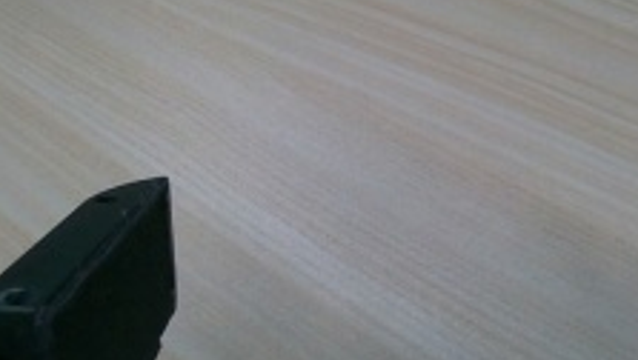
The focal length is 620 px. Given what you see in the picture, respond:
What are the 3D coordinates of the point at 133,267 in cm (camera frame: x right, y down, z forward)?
(-2.4, 1.1, 8.2)

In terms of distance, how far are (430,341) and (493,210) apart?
3.7 cm

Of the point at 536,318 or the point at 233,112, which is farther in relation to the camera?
the point at 233,112

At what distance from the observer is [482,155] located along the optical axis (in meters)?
0.159

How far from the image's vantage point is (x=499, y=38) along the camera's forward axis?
0.184m

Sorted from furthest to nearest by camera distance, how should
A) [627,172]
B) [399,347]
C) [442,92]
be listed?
[442,92], [627,172], [399,347]

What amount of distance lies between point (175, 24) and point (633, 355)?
0.157 m

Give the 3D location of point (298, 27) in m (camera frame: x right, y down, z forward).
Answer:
(-0.006, -0.048, 0.193)

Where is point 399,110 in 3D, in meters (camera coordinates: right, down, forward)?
(0.022, -0.019, 0.170)

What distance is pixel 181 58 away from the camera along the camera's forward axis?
188 mm

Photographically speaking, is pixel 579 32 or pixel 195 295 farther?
pixel 579 32

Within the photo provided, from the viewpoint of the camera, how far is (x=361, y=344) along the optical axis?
13.2 centimetres

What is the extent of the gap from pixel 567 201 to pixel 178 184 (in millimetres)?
97

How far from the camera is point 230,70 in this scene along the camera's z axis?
0.602ft

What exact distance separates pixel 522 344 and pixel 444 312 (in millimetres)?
17

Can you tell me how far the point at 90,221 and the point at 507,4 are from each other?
0.512ft

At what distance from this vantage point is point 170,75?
184mm

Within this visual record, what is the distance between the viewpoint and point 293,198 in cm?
15.5

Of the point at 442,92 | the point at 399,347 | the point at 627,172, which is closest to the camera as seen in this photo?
the point at 399,347

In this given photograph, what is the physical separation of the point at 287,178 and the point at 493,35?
0.079m

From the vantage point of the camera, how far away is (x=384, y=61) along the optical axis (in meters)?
0.181

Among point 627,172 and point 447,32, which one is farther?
point 447,32

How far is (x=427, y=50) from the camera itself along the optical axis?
183 mm
